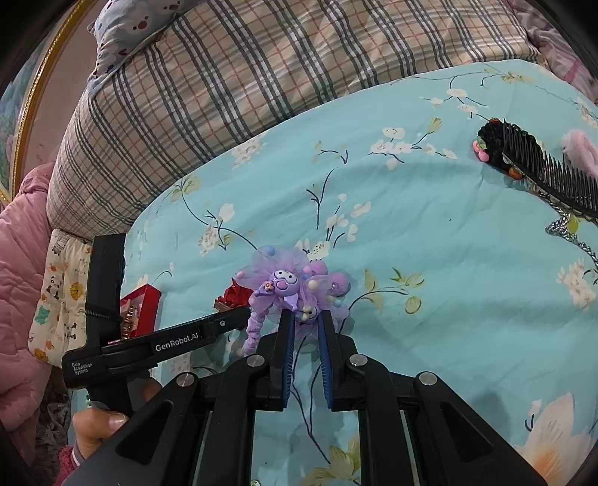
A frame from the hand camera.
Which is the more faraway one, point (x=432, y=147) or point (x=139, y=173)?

point (x=139, y=173)

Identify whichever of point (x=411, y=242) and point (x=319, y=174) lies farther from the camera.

point (x=319, y=174)

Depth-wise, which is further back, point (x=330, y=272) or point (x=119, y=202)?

point (x=119, y=202)

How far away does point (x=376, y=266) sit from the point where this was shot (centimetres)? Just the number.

15.6

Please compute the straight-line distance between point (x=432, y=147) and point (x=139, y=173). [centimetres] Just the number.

50.5

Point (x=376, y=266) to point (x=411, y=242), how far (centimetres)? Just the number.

3.0

